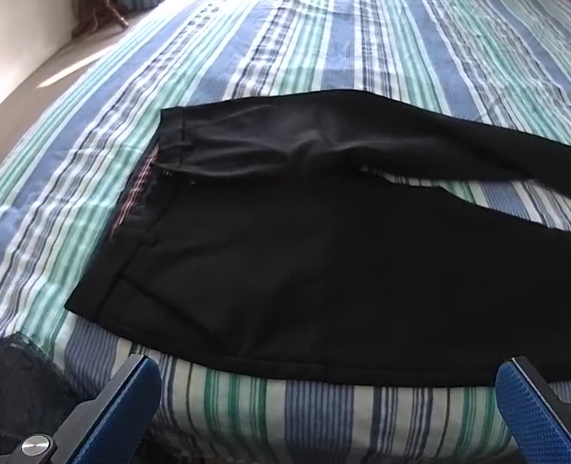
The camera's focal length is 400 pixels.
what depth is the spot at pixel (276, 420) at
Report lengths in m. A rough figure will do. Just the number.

0.28

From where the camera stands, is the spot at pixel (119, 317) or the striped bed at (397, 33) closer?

spot at pixel (119, 317)

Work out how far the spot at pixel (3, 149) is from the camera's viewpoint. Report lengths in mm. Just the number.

1370

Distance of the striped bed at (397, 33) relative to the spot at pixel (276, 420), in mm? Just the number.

787

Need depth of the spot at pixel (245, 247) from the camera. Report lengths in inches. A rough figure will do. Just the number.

14

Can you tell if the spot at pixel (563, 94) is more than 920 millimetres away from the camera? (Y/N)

N

